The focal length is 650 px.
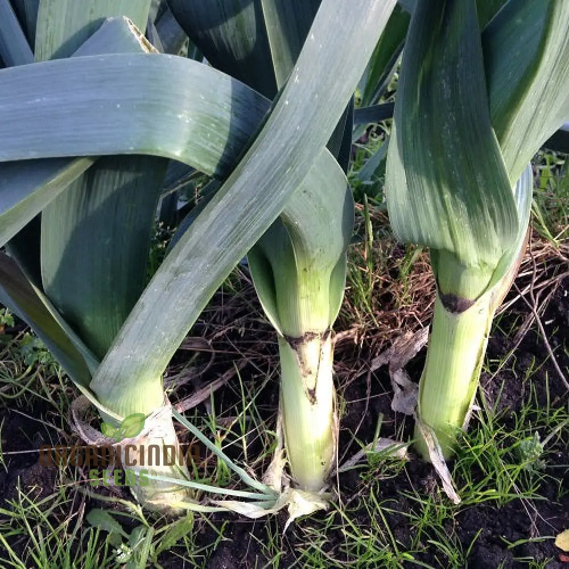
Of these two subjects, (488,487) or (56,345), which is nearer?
(56,345)

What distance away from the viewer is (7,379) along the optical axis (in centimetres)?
102

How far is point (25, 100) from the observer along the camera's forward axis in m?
0.44

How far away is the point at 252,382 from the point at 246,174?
0.58 metres

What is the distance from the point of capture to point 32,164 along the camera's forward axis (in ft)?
1.52

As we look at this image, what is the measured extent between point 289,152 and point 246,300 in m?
0.62

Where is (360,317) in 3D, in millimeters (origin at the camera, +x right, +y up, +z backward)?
(119, -51, -1017)

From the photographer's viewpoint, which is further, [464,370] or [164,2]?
[164,2]

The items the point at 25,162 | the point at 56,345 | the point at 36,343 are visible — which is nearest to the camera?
the point at 25,162

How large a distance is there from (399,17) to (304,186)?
38cm

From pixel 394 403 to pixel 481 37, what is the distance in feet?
1.81

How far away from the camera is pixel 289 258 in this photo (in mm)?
688

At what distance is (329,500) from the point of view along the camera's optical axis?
887mm

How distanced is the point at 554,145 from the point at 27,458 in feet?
2.73

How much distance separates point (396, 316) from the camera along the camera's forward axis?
3.38 feet

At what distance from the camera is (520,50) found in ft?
1.69

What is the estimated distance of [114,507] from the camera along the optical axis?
2.96ft

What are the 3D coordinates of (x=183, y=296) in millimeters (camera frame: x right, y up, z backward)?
(-89, -10, -569)

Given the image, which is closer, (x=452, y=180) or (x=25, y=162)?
(x=25, y=162)

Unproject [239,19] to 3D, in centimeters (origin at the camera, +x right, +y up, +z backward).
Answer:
(-4, 25, -60)

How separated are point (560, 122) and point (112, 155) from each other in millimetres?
393

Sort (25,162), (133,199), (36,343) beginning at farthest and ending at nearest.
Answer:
(36,343)
(133,199)
(25,162)

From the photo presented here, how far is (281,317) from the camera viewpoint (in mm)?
751
